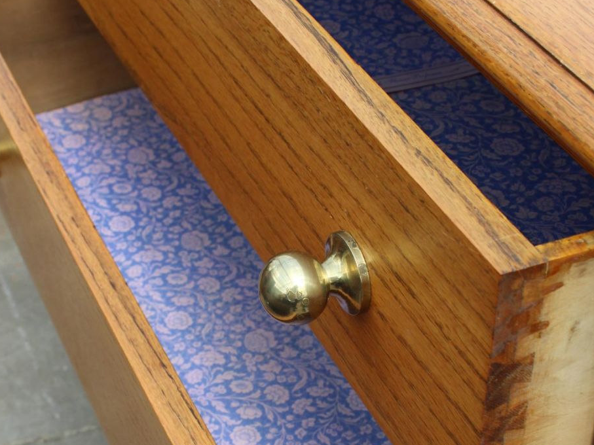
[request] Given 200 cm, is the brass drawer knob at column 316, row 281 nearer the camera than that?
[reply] yes
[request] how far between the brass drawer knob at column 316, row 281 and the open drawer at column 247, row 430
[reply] 25.0 cm
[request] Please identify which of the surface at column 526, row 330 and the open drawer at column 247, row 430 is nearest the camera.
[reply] the surface at column 526, row 330
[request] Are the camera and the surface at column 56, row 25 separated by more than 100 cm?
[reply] yes
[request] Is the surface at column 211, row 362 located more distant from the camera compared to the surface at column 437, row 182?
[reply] yes
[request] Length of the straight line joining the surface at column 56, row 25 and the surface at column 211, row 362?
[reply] 43.4 cm
